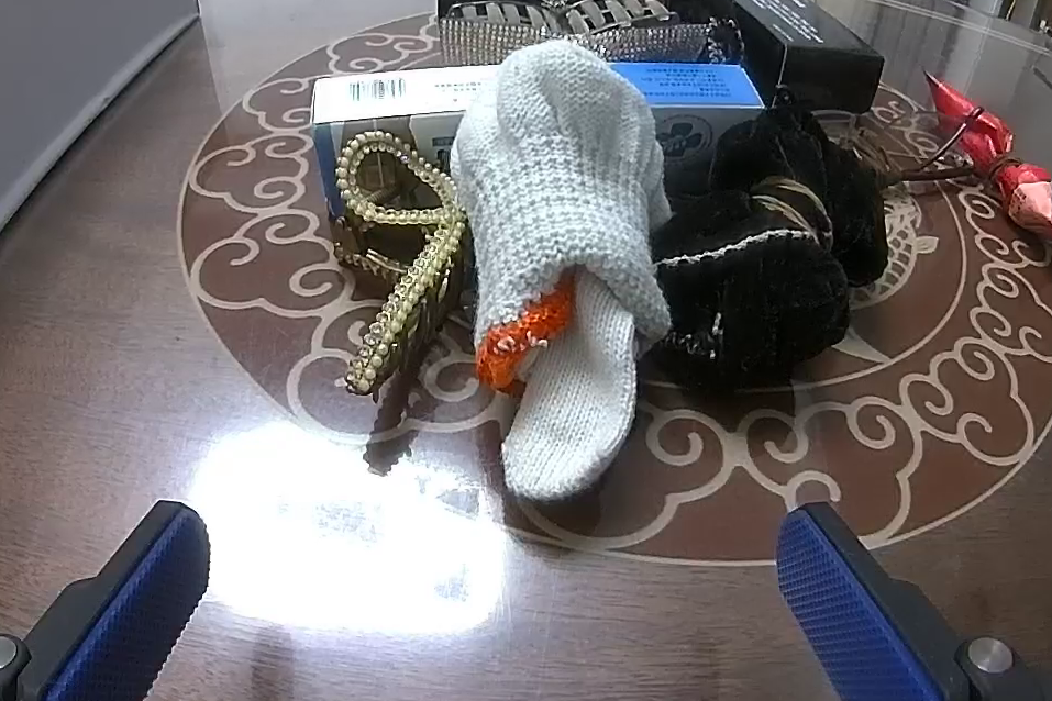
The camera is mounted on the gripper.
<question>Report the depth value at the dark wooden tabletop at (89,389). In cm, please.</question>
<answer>The dark wooden tabletop sits 17 cm from the camera.</answer>
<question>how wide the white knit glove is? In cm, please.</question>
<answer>Measured across, the white knit glove comes to 4 cm.</answer>
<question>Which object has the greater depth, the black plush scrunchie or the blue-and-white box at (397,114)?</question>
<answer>Of the black plush scrunchie and the blue-and-white box at (397,114), the more remote from the camera is the blue-and-white box.</answer>
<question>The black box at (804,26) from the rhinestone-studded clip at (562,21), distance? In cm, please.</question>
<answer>A string stretched from the black box at (804,26) to the rhinestone-studded clip would measure 14 cm.</answer>
